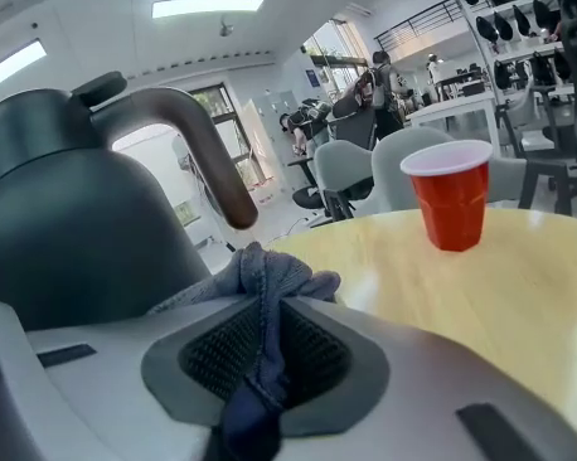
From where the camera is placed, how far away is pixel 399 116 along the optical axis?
4.739ft

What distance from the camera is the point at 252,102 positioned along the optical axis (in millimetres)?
2644

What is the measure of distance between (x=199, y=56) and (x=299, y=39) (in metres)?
1.84

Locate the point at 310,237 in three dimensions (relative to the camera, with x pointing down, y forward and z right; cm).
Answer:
(1.0, 28.1, 3.2)

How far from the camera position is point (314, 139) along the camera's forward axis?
2501 millimetres

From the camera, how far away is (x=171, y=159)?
284.7 centimetres

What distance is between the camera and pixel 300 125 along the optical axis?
243.7 centimetres

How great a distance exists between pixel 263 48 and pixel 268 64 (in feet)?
1.41

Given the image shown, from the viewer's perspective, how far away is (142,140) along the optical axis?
2501 mm

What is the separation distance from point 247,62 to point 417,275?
4.30 m

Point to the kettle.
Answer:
(72, 238)

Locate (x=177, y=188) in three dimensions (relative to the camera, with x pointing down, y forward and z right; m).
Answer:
(-0.703, 2.985, -1.967)

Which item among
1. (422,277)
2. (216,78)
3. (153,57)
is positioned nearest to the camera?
(422,277)

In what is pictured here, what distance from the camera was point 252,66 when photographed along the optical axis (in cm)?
291.7

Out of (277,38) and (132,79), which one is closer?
(132,79)

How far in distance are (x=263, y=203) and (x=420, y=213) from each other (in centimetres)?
321.6

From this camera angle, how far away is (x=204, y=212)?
3.13m
